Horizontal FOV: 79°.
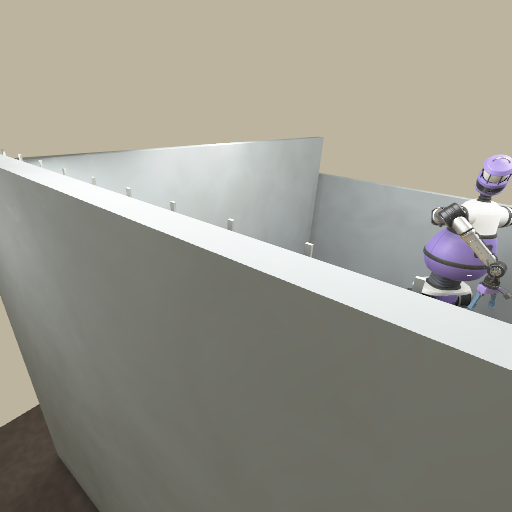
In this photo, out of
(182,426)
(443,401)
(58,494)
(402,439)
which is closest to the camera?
(443,401)

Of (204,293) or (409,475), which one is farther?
(204,293)

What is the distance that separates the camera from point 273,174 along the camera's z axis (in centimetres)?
246.3

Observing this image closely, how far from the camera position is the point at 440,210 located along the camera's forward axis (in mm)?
1683

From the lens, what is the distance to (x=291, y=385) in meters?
0.369

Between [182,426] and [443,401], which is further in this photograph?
[182,426]

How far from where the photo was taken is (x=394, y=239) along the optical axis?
2883 millimetres

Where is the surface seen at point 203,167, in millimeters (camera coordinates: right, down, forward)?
(-313, -528, 1837)

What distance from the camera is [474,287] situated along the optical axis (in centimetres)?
261.3

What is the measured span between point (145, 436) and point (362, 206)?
8.956 ft

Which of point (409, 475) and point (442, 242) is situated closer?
point (409, 475)

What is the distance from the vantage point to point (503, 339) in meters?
0.254

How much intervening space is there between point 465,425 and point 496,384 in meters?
0.051

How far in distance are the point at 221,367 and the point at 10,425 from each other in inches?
83.95

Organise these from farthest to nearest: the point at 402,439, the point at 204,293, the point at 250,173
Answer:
the point at 250,173 → the point at 204,293 → the point at 402,439

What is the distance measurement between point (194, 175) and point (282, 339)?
1601mm

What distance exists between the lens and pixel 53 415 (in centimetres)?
138.1

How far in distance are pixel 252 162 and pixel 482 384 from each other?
2.117 meters

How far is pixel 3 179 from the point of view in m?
0.761

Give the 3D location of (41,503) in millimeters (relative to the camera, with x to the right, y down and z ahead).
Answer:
(-1030, 1189, 1477)

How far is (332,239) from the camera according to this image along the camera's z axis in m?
3.267

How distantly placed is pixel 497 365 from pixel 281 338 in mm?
196

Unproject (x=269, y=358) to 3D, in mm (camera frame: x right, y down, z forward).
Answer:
(17, 126, 377)
